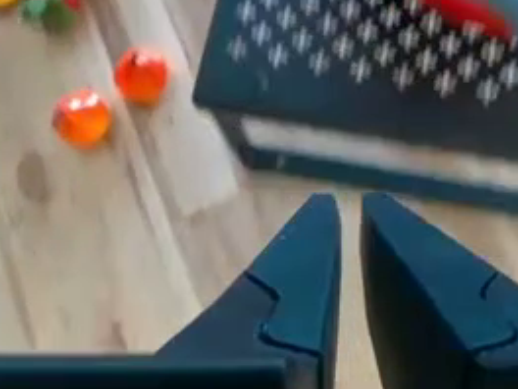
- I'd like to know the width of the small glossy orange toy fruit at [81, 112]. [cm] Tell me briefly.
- Close to 3.2cm.
